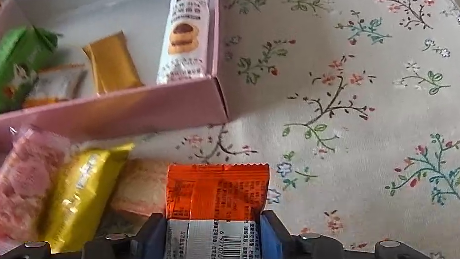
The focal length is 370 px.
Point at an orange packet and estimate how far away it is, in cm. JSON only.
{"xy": [231, 193], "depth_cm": 12.7}
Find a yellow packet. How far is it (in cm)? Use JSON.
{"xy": [85, 182], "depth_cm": 20.6}
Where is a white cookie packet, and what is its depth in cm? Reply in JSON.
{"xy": [184, 48], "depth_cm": 25.6}
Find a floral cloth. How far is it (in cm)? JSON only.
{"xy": [386, 124], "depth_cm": 21.3}
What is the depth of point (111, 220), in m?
0.222
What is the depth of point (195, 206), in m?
0.126
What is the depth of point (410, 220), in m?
0.177
